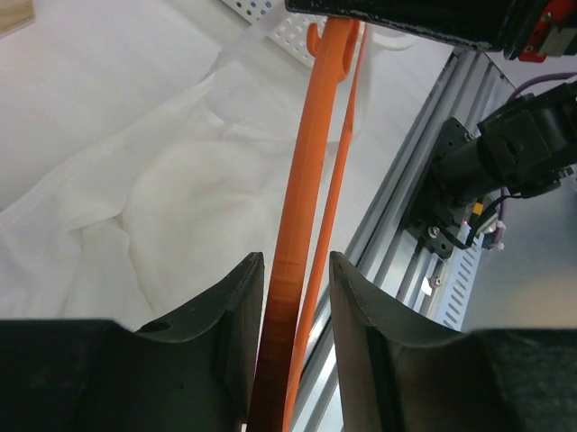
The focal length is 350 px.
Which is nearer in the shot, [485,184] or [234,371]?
[234,371]

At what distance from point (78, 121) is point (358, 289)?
241 mm

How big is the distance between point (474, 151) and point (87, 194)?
353mm

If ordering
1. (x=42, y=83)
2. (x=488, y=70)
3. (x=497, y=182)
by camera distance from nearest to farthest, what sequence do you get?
(x=42, y=83) → (x=497, y=182) → (x=488, y=70)

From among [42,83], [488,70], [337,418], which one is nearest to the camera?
[42,83]

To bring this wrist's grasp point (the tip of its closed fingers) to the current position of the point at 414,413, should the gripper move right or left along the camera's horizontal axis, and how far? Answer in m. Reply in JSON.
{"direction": "right", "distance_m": 0.017}

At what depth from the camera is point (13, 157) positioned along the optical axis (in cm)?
22.2

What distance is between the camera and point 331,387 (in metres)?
0.282

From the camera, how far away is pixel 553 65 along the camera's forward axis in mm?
572

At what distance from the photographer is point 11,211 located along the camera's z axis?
0.163 m

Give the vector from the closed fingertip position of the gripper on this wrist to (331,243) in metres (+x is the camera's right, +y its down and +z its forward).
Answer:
(0.034, 0.006, 0.175)

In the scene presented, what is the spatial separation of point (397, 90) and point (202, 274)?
13.32 inches

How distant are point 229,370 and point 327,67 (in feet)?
0.348

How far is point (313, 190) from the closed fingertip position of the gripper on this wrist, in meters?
0.042

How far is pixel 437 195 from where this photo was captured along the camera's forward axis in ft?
1.308

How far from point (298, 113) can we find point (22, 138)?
0.742 ft

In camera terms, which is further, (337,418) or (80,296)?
(337,418)

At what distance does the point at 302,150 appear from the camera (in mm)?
121

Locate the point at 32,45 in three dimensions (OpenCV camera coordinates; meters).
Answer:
(-0.185, -0.121, 0.247)

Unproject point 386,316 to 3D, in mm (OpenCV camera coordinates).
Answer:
(22, 24, 83)

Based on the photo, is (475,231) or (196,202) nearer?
(196,202)

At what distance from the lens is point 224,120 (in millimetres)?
307

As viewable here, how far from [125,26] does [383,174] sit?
0.280m

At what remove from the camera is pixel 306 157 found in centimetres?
12.0

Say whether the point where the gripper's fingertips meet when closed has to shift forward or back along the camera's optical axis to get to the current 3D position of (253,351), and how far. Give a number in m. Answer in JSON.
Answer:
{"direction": "back", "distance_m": 0.035}

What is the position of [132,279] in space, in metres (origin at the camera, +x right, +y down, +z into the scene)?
(-0.084, 0.033, 0.184)

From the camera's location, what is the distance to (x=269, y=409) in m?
0.102
